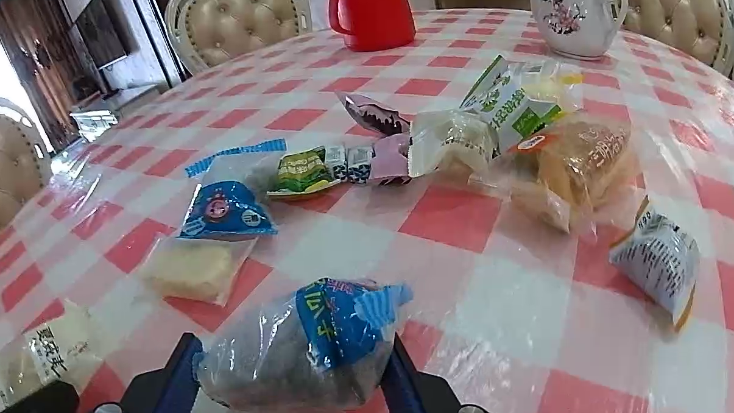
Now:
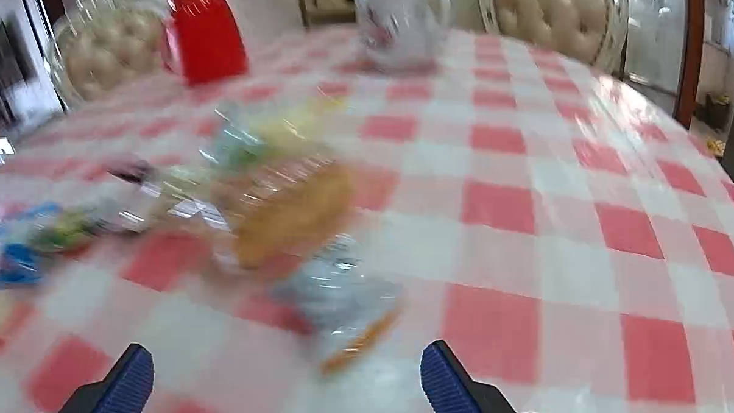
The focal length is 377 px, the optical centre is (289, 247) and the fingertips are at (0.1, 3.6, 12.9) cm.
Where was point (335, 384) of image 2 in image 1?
[679, 348]
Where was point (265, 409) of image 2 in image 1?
[629, 375]
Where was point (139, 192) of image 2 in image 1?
[406, 138]
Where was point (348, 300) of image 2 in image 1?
[689, 264]
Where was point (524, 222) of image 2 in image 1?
out of view
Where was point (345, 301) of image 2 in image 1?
[685, 266]
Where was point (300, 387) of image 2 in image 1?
[656, 352]
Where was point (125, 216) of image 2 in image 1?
[398, 162]
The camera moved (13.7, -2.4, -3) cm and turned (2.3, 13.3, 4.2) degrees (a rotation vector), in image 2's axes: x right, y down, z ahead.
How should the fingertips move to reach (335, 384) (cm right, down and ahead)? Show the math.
Same point in image 1: (679, 348)
Lens distortion: too large to triangulate
Estimated depth ≈ 16.7 cm
Right of the camera ≈ 2.2 cm
Down from the camera ≈ 6.4 cm
Offset = (right, down, depth) - fingertips = (2.2, 6.4, 16.7) - (0.1, 3.6, 12.9) = (2.1, 2.8, 3.8) cm
If I closed now, would that point be between the fingertips? no
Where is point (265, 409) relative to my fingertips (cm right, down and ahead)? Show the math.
Same point in image 1: (629, 375)
Lens distortion: too large to triangulate
Estimated depth ≈ 16.4 cm
Right of the camera ≈ -1.1 cm
Down from the camera ≈ 7.5 cm
Offset = (right, down, depth) - fingertips = (-1.1, 7.5, 16.4) - (0.1, 3.6, 12.9) = (-1.2, 3.9, 3.5) cm
If I closed now, would that point be between the fingertips? no
